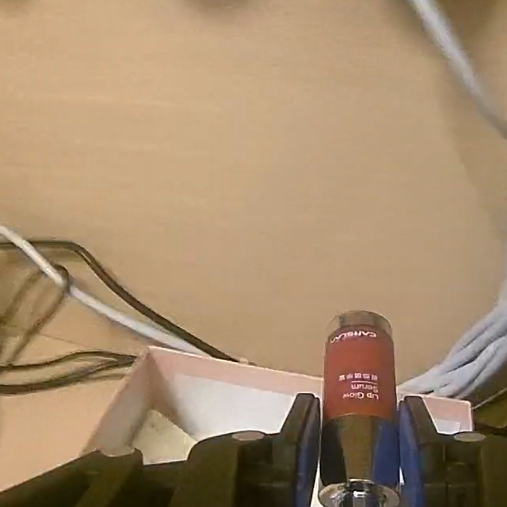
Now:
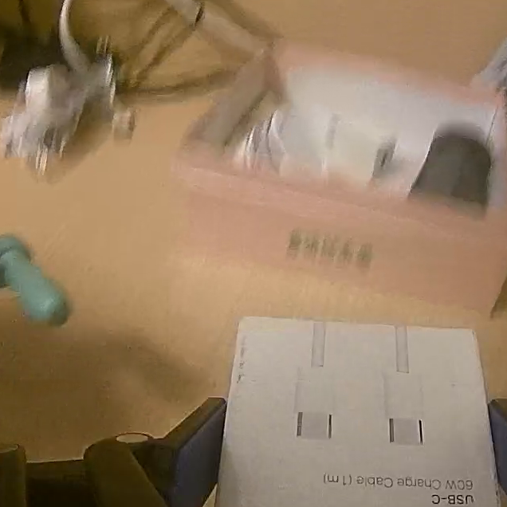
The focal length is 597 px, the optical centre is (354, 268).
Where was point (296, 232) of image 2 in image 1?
out of view
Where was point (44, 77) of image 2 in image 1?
out of view
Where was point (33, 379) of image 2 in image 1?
out of view
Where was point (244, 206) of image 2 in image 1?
out of view
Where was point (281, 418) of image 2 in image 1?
out of view
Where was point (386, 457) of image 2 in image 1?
out of view
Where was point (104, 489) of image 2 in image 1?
on the gripper
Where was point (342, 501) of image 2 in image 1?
out of view
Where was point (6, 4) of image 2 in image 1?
out of view
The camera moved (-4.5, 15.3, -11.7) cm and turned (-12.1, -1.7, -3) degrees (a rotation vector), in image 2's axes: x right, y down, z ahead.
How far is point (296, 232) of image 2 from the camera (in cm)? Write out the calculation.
In image 1: out of view, so can't triangulate
Depth by eye ≈ 33.7 cm
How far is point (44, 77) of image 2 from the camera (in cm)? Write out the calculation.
In image 1: out of view, so can't triangulate
Depth by eye ≈ 41.0 cm
